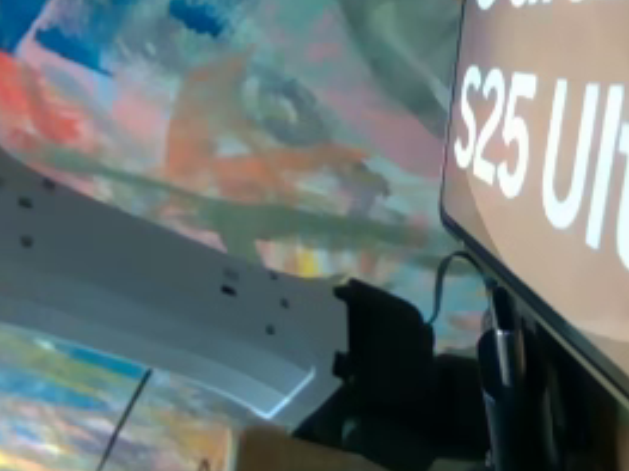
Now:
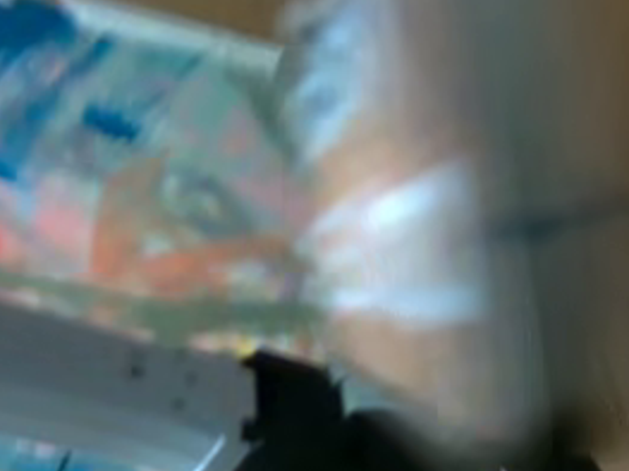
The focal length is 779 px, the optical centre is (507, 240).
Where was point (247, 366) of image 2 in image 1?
[339, 297]
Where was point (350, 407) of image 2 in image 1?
[439, 350]
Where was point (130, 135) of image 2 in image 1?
[214, 30]
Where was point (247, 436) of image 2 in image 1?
[338, 372]
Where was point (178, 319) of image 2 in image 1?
[244, 224]
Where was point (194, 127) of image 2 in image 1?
[280, 29]
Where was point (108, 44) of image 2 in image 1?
out of view
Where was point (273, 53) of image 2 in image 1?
out of view
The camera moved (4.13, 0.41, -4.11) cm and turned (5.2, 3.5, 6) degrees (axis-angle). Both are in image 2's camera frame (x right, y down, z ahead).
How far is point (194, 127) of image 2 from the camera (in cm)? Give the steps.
Same point in image 1: (280, 29)
Lens distortion: small
Corrected for the turn = (280, 29) rotated by (-5.2, -3.5, -6) degrees = (215, 127)
Shift in x = 215 − 194 = 21 px
Pixels from centre = 215 − 507 = -292 px
Depth = (focal length × move right − pixels from centre × move ahead) / shift = (779 × 4.13 − (-292) × (-4.11)) / 21 = (3217.27 − 1200.12) / 21 = 2017.15 / 21 = 96.1 cm
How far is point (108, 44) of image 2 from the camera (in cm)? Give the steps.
Same point in image 1: out of view, so can't triangulate
Estimated depth ≈ 86.1 cm
